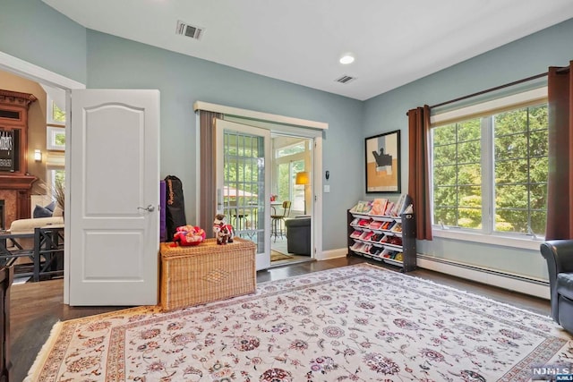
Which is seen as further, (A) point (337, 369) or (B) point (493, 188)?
(B) point (493, 188)

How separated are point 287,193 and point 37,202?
19.7 feet

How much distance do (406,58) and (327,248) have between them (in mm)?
3007

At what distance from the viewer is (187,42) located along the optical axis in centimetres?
307

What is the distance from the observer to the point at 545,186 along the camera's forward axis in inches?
111

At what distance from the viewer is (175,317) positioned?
7.64ft

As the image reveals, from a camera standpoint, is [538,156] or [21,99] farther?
[21,99]

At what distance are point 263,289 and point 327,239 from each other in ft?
6.02

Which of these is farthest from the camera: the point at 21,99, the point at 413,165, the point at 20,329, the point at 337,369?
the point at 21,99

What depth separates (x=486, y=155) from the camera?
3324 millimetres

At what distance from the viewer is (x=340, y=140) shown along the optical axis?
4730mm

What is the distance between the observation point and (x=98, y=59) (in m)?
2.87

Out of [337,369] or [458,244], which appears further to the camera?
[458,244]

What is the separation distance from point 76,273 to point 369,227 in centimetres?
375

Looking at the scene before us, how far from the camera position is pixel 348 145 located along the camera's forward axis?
4.82 metres

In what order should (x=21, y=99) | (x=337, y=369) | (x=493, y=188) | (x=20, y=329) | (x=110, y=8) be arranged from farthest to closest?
(x=21, y=99), (x=493, y=188), (x=110, y=8), (x=20, y=329), (x=337, y=369)

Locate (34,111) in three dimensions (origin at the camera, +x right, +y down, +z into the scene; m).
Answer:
(-5.79, -1.83, 6.16)

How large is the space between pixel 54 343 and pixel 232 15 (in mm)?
3075

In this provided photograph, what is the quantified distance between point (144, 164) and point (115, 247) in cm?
84

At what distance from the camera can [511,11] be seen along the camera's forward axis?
8.25ft

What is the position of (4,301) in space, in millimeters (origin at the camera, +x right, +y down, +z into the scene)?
(-1227, 480, 1169)

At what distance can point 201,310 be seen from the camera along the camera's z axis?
2.45 meters

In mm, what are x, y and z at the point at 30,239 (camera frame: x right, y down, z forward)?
(-3857, 730, 4047)
